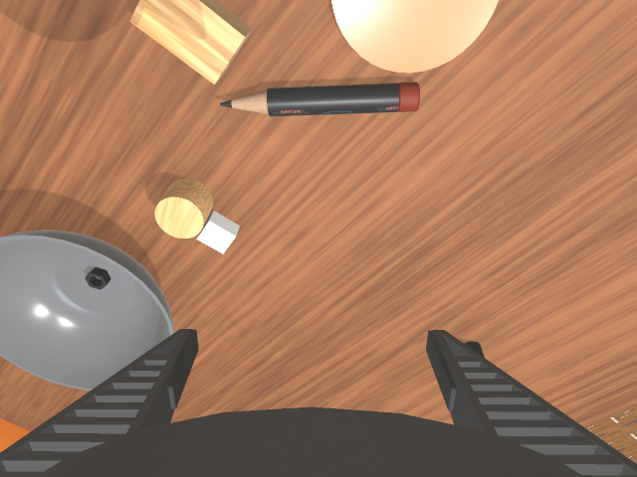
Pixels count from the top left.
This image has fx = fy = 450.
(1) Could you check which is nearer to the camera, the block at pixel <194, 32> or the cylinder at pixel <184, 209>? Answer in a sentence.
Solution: The block is nearer the lens.
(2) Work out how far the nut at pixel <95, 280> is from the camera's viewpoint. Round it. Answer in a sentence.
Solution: I'd estimate 37 cm.
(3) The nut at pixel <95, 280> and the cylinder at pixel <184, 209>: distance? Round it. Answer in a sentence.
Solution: The distance is about 13 cm.
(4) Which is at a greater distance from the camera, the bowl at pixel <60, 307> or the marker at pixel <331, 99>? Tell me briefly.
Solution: Farther: the bowl
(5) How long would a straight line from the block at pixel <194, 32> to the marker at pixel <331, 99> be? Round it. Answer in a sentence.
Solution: That's roughly 9 cm.
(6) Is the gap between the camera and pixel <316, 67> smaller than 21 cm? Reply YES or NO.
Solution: NO
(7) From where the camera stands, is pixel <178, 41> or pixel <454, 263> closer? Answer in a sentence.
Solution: Pixel <178, 41> is in front.
